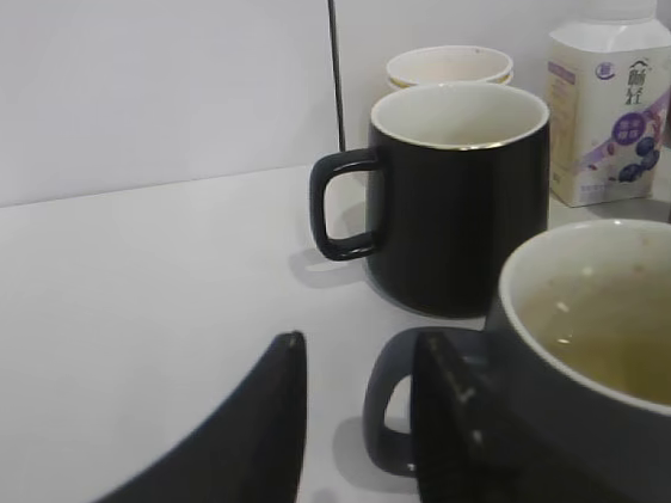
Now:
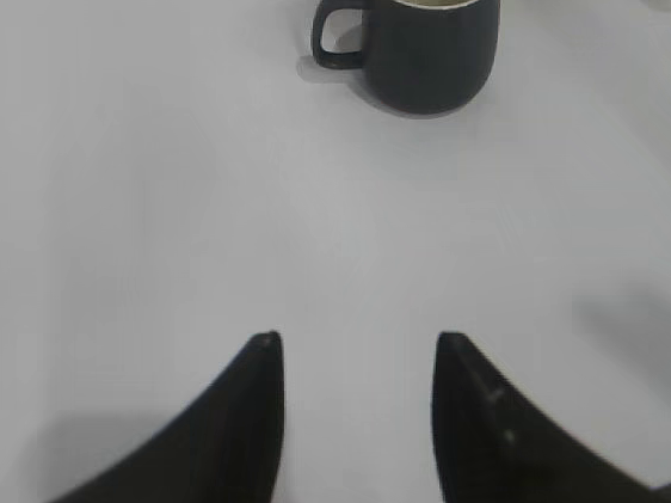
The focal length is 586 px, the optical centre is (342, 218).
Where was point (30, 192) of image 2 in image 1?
out of view
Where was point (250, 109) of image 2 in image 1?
out of view
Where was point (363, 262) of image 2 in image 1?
out of view
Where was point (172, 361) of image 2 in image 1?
out of view
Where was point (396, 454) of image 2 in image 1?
out of view
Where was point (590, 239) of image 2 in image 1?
out of view
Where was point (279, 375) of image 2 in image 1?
on the gripper
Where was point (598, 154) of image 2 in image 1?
out of view
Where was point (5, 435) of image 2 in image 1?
out of view
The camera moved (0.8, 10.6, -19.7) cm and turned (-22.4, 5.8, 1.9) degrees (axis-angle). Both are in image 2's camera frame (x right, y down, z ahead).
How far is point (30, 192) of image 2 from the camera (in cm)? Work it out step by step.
Match in image 1: out of view, so can't triangulate
Depth ≈ 36.4 cm
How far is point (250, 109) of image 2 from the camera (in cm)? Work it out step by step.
Match in image 1: out of view, so can't triangulate
Depth ≈ 40.4 cm
